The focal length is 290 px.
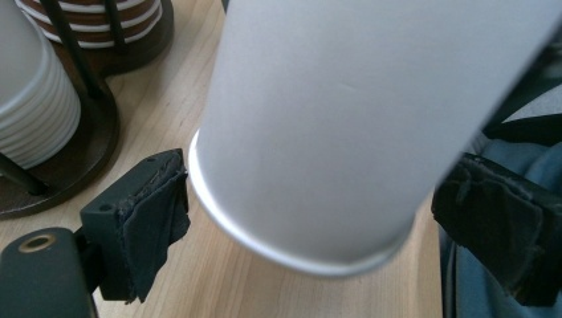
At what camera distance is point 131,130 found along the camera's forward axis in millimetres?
188

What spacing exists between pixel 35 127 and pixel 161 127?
2.70 inches

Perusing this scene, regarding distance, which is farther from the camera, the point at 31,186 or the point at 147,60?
the point at 147,60

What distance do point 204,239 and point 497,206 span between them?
0.15 metres

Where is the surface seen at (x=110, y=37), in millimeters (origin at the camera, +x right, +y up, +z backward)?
(-110, 78, -184)

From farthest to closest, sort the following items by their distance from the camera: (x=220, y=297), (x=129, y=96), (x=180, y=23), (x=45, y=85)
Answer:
1. (x=180, y=23)
2. (x=129, y=96)
3. (x=220, y=297)
4. (x=45, y=85)

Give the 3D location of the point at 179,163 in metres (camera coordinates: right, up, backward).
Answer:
(-0.031, -0.001, -0.087)

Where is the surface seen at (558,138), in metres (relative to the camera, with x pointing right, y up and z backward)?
(0.271, 0.020, -0.279)

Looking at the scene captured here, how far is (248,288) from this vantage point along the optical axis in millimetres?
168

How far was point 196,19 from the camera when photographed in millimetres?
243

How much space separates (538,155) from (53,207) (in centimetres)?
33.8

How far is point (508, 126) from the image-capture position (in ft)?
1.03

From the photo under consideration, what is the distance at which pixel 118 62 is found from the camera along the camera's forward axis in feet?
0.64

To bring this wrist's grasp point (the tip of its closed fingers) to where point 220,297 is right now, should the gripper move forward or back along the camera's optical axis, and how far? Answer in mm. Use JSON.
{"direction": "forward", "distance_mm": 50}

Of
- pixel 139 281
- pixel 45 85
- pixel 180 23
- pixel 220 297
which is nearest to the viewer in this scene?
pixel 139 281

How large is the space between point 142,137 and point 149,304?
0.10 meters

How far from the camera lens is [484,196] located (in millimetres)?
68

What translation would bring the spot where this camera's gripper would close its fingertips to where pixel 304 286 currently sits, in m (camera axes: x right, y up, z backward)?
(0.004, -0.077, -0.065)

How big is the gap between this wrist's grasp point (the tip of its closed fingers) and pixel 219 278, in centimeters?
9.7

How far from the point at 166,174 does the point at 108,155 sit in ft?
0.39

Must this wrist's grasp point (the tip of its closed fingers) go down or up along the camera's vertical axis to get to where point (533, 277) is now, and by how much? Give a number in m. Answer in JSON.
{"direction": "down", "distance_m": 0.021}

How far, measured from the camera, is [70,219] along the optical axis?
0.517 ft

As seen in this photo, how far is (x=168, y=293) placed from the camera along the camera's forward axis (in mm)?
156

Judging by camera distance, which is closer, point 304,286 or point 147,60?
point 304,286

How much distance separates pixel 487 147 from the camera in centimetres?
27.3

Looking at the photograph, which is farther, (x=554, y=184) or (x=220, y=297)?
(x=554, y=184)

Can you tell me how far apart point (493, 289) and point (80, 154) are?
254 mm
